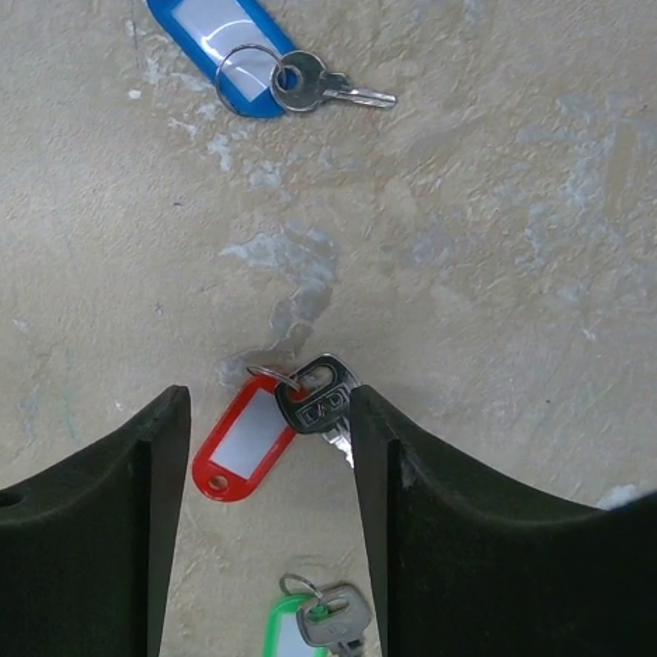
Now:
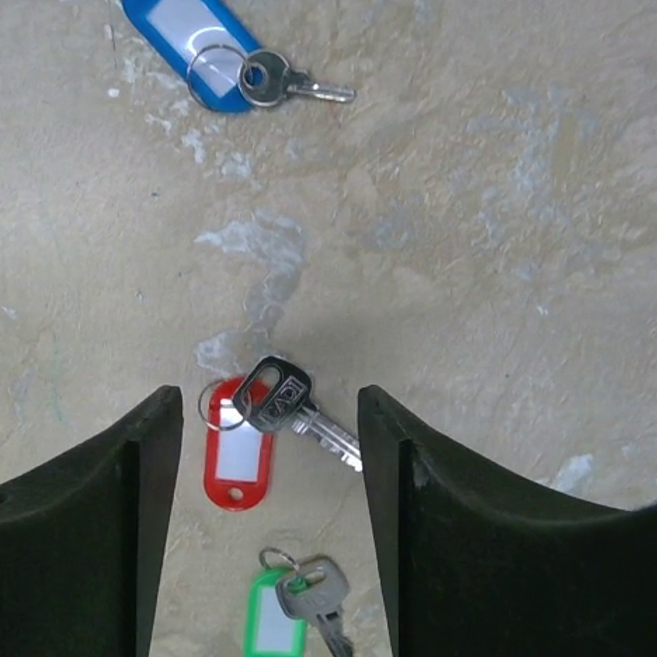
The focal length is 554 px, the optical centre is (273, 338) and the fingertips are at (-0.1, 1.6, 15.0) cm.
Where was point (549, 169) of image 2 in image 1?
[603, 184]
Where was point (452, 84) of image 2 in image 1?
[502, 91]
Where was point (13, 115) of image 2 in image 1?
[26, 117]
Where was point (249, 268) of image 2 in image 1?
[276, 284]
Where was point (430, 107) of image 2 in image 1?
[477, 115]
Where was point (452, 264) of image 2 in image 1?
[494, 283]
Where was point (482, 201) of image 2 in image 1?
[529, 217]
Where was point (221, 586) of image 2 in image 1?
[238, 610]
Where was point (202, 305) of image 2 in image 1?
[225, 321]
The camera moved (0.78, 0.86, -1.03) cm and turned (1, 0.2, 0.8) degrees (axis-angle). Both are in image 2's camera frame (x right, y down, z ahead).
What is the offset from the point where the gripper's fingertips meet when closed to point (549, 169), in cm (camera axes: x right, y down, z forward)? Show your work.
Same point in image 1: (603, 184)
Lens distortion: small
With the camera's turn undone = (603, 184) rotated by (-1, -0.2, -0.8) degrees = (597, 190)
Shift in x = 597 - 549 = 48 px
Pixels from centre = 597 - 273 = 324 px
Depth = (focal length * move right - pixels from centre * move ahead) / shift = (554 * 0.78 - 324 * (-1.03)) / 48 = (432.12 - (-333.72)) / 48 = 765.84 / 48 = 16.0 cm
Right of the camera: about 8.1 cm
Down from the camera: about -5.0 cm
From the fingertips = (right, down, depth) - fingertips = (8.1, -5.0, 16.0) - (-0.1, 1.6, 15.0) = (8.2, -6.6, 1.0) cm
Would closing now pinch that exact spot? no
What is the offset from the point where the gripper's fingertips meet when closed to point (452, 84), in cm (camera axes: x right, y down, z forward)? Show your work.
Same point in image 1: (502, 91)
Lens distortion: small
With the camera's turn undone = (502, 91) rotated by (-1, -0.2, -0.8) degrees = (495, 100)
Shift in x = 495 - 452 = 43 px
Pixels from centre = 495 - 273 = 222 px
Depth = (focal length * move right - pixels from centre * move ahead) / shift = (554 * 0.78 - 222 * (-1.03)) / 43 = (432.12 - (-228.66)) / 43 = 660.78 / 43 = 15.4 cm
Right of the camera = (x - centre x) * depth / focal length = (452 - 273) * 15.4 / 554 = 5.0 cm
Down from the camera = (y - centre y) * depth / focal length = (84 - 338) * 15.4 / 554 = -7.1 cm
From the fingertips = (right, down, depth) - fingertips = (5.0, -7.1, 15.4) - (-0.1, 1.6, 15.0) = (5.1, -8.7, 0.4) cm
Would closing now pinch that exact spot? no
